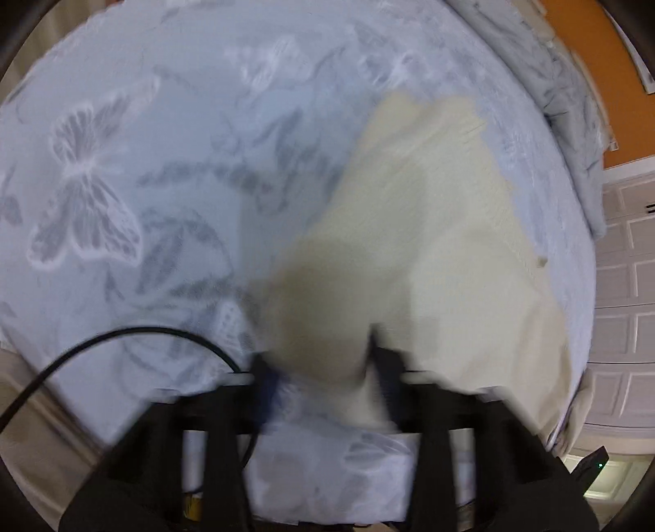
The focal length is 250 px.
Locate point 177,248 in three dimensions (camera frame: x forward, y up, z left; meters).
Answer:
(0.113, 0.009, 0.077)

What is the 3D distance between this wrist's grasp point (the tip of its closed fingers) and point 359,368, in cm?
3.1

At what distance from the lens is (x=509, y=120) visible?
0.334 m

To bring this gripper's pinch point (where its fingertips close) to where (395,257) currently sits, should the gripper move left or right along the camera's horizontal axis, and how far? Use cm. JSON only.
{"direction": "right", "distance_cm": 4.4}

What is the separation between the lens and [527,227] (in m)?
0.281

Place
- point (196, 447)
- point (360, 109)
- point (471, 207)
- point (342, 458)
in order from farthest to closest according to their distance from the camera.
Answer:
1. point (471, 207)
2. point (360, 109)
3. point (342, 458)
4. point (196, 447)

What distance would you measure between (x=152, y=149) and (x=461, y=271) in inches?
9.17

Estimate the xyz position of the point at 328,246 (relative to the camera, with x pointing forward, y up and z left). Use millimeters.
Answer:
(143, 11, -1)

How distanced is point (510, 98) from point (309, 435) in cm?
75.2

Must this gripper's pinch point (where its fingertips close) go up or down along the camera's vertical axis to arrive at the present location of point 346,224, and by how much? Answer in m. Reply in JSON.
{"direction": "up", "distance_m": 0.060}

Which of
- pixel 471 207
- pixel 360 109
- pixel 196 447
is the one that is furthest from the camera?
pixel 471 207

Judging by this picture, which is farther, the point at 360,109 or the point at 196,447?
the point at 360,109

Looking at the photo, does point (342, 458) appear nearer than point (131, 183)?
No

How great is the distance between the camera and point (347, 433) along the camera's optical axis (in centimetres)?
14.1

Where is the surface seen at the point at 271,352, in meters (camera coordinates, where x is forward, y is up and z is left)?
(0.128, -0.047, 0.030)

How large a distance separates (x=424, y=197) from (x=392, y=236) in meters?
0.048

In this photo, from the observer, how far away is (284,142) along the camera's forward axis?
142 millimetres

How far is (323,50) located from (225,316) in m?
0.229

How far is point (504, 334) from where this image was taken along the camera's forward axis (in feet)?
0.665

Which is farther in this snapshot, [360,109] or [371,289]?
[360,109]

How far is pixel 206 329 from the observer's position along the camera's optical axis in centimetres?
11.6

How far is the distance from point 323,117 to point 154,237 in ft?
0.437

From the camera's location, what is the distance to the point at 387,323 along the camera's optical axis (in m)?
0.150

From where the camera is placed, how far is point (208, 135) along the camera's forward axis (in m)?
0.123

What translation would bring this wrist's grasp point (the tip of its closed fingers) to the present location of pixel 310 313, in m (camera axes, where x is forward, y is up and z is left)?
(0.003, 0.010, 0.008)

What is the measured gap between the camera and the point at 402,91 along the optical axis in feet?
0.642

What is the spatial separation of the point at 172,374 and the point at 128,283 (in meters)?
0.053
